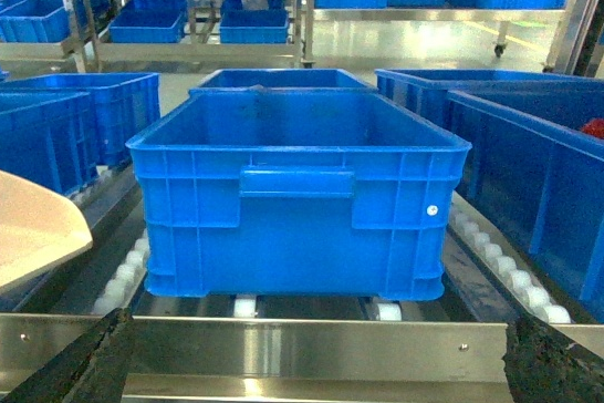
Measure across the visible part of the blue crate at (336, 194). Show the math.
True size: about 28.7 cm
Edges: (143, 191), (451, 196)
Size in pixels = sqrt((451 - 143)^2 + (196 - 191)^2) = 308 px
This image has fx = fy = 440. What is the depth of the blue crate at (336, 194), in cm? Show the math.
Distance = focal length * true size / size in pixels = 440 * 28.7 / 308 = 41.0 cm
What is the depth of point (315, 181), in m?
0.39
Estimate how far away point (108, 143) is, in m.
0.89
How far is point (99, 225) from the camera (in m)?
0.60
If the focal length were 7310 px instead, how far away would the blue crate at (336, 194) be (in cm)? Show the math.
Distance = focal length * true size / size in pixels = 7310 * 28.7 / 308 = 681.2 cm
